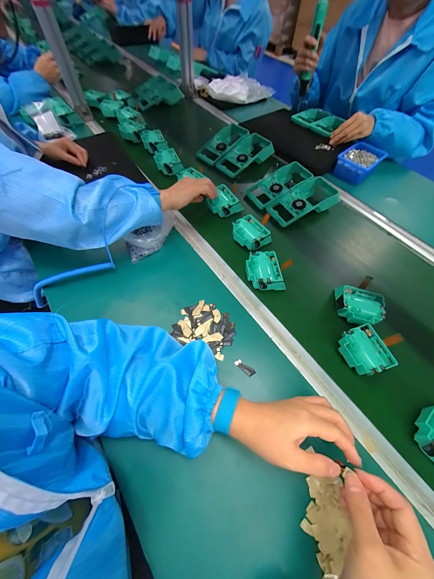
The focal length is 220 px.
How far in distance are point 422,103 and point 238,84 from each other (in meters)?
0.706

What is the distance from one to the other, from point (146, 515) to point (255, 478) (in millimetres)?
148

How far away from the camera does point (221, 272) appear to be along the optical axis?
0.472 metres

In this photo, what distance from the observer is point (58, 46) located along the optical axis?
2.072 ft

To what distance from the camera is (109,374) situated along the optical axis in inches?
11.15

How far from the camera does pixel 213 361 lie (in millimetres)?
351

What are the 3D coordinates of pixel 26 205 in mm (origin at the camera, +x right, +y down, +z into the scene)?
(-296, -131, 346)

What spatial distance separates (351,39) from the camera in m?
0.801

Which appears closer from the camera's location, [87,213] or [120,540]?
[120,540]

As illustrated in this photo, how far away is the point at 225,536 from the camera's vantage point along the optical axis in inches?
10.88

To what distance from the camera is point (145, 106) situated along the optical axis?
89.4cm

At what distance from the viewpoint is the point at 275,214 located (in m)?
0.579

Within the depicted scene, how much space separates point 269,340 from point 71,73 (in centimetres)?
98.2

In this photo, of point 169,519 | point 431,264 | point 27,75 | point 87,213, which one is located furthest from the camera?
point 27,75

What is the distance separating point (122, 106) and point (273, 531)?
3.913ft

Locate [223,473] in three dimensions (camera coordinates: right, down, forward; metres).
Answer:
(0.010, 0.252, 0.305)

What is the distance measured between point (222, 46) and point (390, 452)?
190.4 cm

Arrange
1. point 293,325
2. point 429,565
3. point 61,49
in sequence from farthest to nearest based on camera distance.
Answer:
point 61,49, point 293,325, point 429,565

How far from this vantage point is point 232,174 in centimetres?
66.9

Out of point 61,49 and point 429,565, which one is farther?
point 61,49

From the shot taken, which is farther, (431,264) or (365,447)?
(431,264)

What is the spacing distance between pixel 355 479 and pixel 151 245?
1.594 ft

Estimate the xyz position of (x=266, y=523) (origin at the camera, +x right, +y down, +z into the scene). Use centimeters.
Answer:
(6.3, 29.9, 28.4)
